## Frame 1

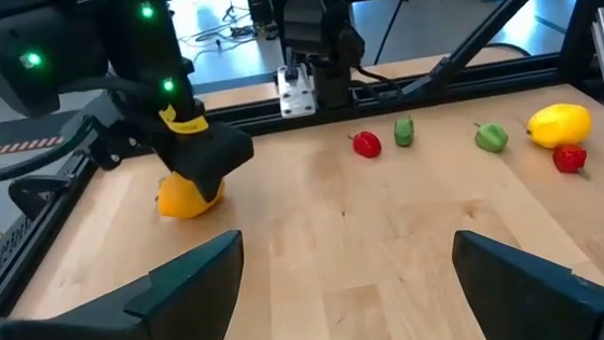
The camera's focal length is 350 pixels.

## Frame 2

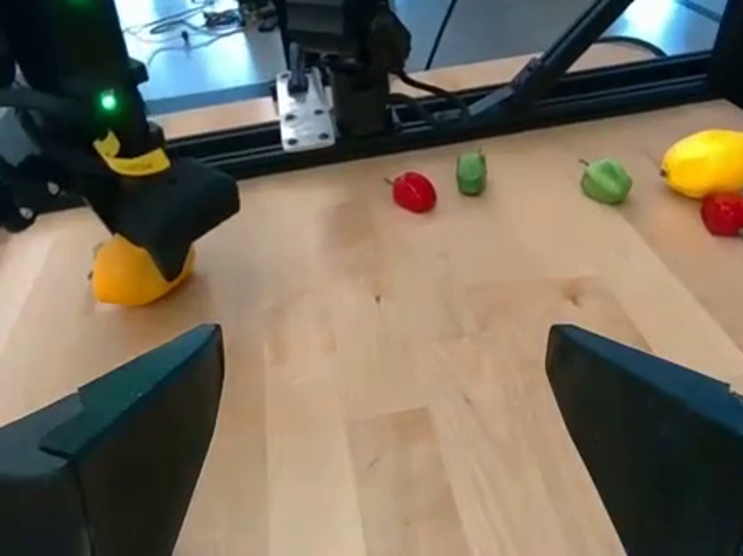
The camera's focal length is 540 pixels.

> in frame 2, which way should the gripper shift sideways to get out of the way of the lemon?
left
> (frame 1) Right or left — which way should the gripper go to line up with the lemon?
right
